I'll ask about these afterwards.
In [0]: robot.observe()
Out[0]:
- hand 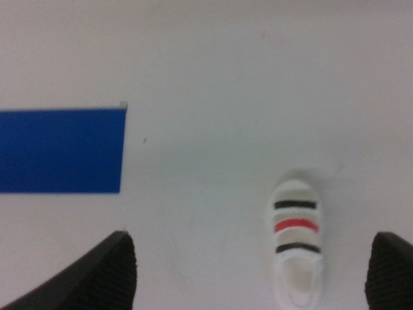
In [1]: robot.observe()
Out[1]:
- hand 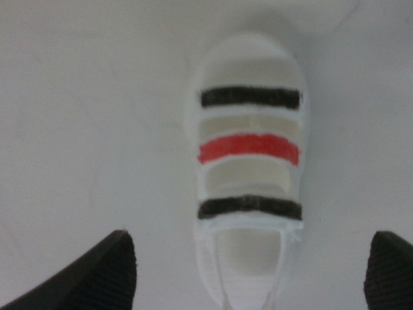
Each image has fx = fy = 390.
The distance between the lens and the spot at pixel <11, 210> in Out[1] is 7.9 inches.
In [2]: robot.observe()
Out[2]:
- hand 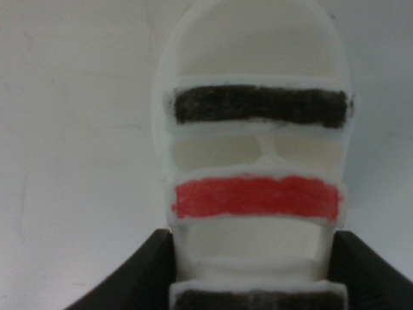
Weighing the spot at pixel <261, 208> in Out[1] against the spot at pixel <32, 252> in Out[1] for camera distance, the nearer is the spot at pixel <261, 208> in Out[1].
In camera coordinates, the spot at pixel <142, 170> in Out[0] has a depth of 17.6 inches.
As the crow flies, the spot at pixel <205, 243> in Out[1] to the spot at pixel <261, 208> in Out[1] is 1.2 inches.
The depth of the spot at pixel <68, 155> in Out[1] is 7.6 inches.
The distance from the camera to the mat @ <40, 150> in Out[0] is 19.0 inches.
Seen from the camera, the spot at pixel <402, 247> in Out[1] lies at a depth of 4.0 inches.
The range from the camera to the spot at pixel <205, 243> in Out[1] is 6.6 inches.
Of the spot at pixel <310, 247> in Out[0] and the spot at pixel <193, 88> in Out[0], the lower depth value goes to the spot at pixel <310, 247> in Out[0].
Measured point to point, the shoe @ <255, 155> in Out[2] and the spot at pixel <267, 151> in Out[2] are 0.1 inches apart.
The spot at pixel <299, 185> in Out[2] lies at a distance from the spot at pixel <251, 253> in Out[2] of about 0.7 inches.
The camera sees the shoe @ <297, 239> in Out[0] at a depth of 14.5 inches.
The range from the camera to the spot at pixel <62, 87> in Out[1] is 7.4 inches.
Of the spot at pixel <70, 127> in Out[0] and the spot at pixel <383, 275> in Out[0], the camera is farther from the spot at pixel <70, 127> in Out[0].
